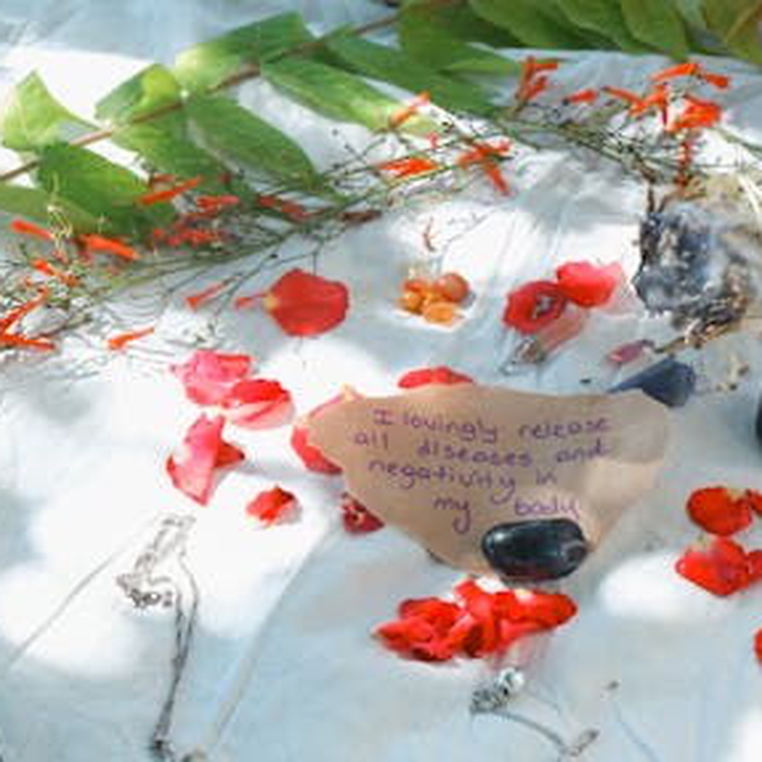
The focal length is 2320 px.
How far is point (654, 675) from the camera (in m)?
0.73
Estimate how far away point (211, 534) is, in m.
0.78
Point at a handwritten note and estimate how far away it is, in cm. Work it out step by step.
Location: (492, 460)
Edges: (333, 460), (662, 457)
Size in pixels = √((662 − 333)² + (460 − 457)²) = 329 px
Physical size ≈ 11.2 cm
Depth = focal length × physical size ÷ size in pixels = 2320 × 11.2 ÷ 329 = 79.0 cm
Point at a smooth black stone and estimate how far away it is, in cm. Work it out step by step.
Location: (534, 548)
Edges: (484, 550), (588, 545)
Size in pixels = √((588 − 484)² + (550 − 545)²) = 104 px
Physical size ≈ 3.4 cm
Depth = focal length × physical size ÷ size in pixels = 2320 × 3.4 ÷ 104 = 75.8 cm
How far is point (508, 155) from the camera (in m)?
0.92
